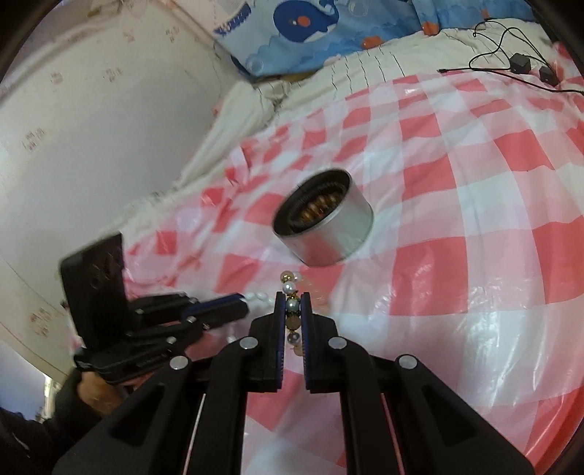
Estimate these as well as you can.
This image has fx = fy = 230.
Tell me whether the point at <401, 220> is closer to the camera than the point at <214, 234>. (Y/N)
Y
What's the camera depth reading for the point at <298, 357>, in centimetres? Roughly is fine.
16
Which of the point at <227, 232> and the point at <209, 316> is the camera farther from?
point at <227, 232>
